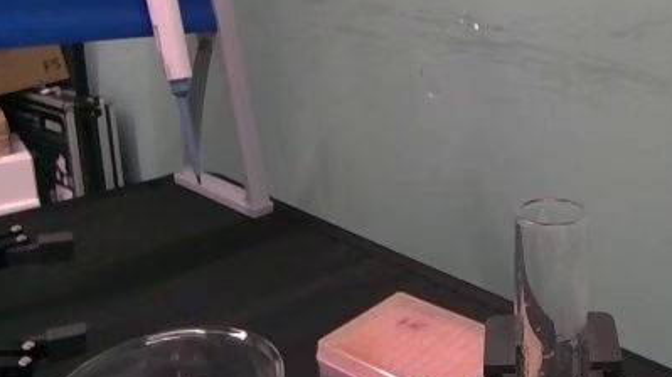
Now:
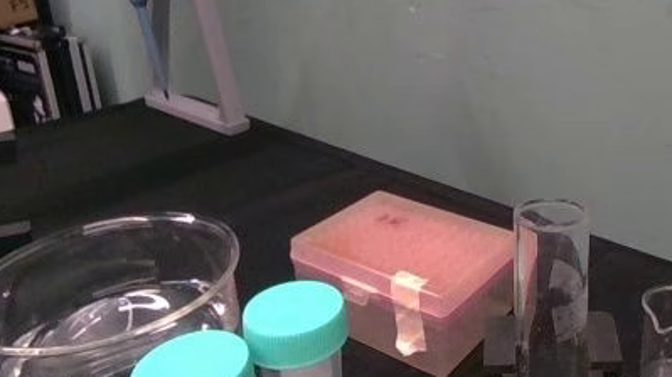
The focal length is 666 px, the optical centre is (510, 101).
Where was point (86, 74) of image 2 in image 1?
[110, 140]
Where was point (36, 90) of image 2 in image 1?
[60, 148]
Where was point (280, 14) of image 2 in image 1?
[303, 90]
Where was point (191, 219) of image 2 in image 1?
[243, 336]
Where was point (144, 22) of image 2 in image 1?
[183, 110]
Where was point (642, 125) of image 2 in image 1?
[649, 220]
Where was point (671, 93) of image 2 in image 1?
out of view
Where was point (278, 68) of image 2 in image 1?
[298, 141]
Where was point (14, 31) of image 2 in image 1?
[44, 90]
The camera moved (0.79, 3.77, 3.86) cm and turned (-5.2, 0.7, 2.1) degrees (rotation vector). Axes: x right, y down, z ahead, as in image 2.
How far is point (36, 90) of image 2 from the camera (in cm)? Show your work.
Match in image 1: (60, 148)
Lens distortion: small
Without the rotation = (60, 148) rotated by (5.2, -0.7, -2.1) degrees = (51, 104)
Disparity in x = 51 - 36 = 15 px
Pixels from centre = 51 - 510 = -459 px
Depth = (focal length * move right - pixels from centre * move ahead) / disparity = (666 * 0.79 - (-459) * 3.86) / 15 = (526.14 - (-1771.74)) / 15 = 2297.88 / 15 = 153.2 cm
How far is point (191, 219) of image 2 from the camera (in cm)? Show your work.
Match in image 1: (243, 336)
Lens distortion: small
Without the rotation = (243, 336) rotated by (5.2, -0.7, -2.1) degrees = (249, 280)
Disparity in y = 280 - 219 = 61 px
Pixels from centre = 280 - 101 = 179 px
Depth = (focal length * move down - pixels from centre * move ahead) / disparity = (666 * 3.77 - 179 * 3.86) / 61 = (2510.82 - 690.94) / 61 = 1819.88 / 61 = 29.8 cm
